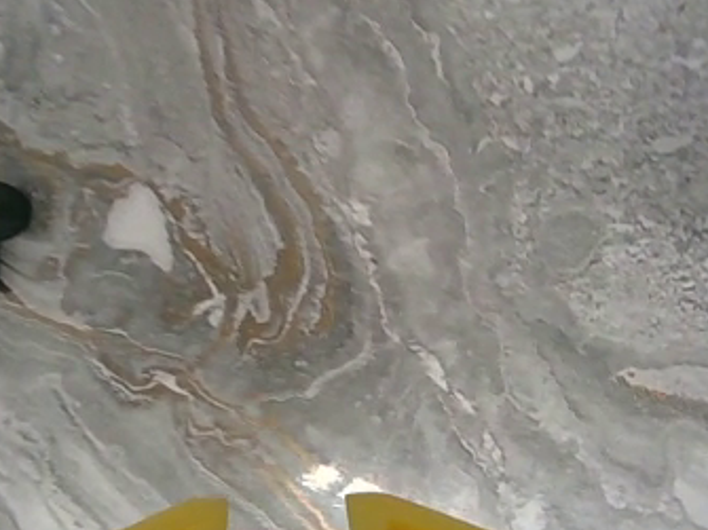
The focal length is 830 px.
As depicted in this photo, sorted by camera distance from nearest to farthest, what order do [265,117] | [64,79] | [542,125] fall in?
[542,125] < [265,117] < [64,79]

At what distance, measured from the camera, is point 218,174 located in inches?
7.03

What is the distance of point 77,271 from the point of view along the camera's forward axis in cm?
20.2

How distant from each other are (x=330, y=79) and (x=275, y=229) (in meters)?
0.033

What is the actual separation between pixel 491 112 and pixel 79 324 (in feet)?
0.380

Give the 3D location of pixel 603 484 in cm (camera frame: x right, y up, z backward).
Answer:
(4.3, -3.8, -15.0)

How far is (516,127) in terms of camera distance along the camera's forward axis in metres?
0.149

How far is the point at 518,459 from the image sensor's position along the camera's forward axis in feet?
0.514

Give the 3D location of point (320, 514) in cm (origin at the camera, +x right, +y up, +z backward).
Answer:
(-0.7, -5.3, -17.8)

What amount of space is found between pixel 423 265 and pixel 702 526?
0.210ft

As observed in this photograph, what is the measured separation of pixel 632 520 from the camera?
0.149 metres

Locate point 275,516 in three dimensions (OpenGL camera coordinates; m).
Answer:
(-0.017, -0.055, -0.183)

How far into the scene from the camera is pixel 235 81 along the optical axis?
0.569ft

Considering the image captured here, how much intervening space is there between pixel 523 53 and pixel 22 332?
147 mm

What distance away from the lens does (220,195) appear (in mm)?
179

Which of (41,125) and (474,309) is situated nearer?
(474,309)

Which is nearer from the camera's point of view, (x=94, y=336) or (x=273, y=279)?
(x=273, y=279)

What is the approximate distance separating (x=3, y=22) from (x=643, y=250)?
0.163m

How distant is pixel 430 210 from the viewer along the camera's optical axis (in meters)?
0.158

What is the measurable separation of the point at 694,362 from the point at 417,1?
0.079 meters

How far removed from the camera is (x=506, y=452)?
158 millimetres

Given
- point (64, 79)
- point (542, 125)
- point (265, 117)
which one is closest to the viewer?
point (542, 125)
